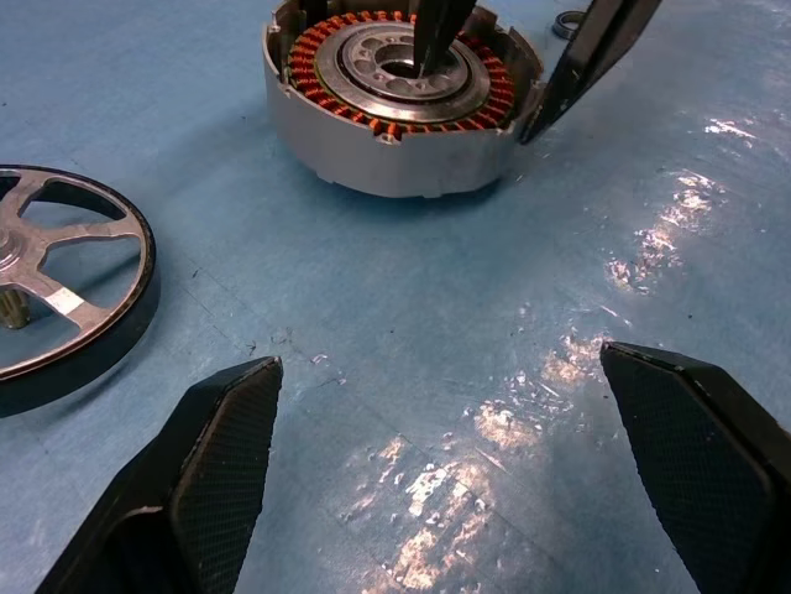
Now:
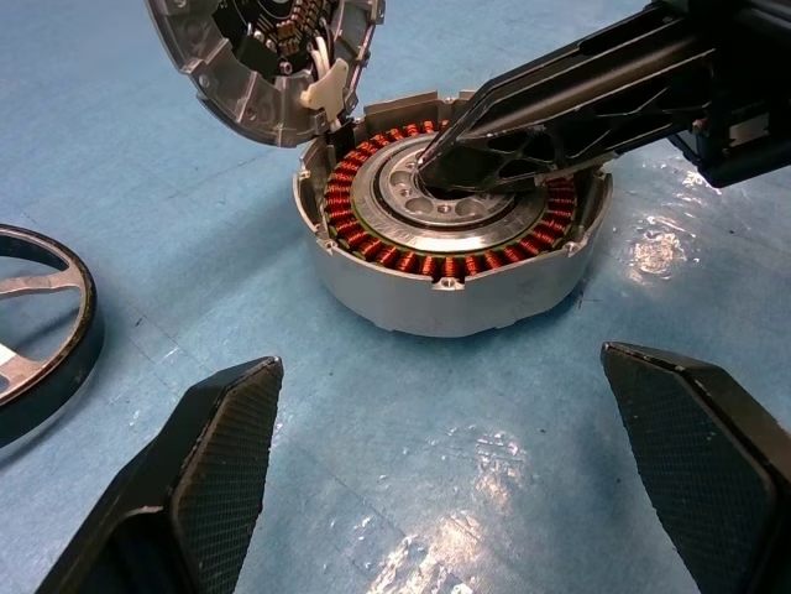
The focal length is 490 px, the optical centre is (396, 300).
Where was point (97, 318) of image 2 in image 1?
[156, 268]
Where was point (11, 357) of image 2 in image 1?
[80, 303]
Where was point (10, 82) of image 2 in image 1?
[44, 20]
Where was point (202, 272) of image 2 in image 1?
[256, 225]
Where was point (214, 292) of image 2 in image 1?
[269, 246]
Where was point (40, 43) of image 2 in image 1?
out of view
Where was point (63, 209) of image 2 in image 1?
[110, 156]
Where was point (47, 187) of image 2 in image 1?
[92, 133]
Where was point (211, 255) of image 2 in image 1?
[265, 208]
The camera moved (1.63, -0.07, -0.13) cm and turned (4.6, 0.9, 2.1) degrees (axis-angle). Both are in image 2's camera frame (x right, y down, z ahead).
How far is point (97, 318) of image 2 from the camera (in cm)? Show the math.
In image 1: (156, 268)
Lens distortion: small
With the camera's turn undone = (156, 268) rotated by (-4.6, -0.9, -2.1) degrees = (146, 316)
Disparity in x = 146 − 97 = 49 px
Pixels from centre = 146 − 396 = -250 px
Depth = (focal length × move right − pixels from centre × move ahead) / disparity = (490 × 1.63 − (-250) × (-0.13)) / 49 = (798.7 − 32.5) / 49 = 766.2 / 49 = 15.6 cm
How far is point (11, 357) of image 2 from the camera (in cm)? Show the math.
In image 1: (80, 303)
Lens distortion: small
With the camera's turn undone = (80, 303) rotated by (-4.6, -0.9, -2.1) degrees = (69, 355)
Disparity in x = 69 − 11 = 58 px
Pixels from centre = 69 − 396 = -327 px
Depth = (focal length × move right − pixels from centre × move ahead) / disparity = (490 × 1.63 − (-327) × (-0.13)) / 58 = (798.7 − 42.51) / 58 = 756.19 / 58 = 13.0 cm
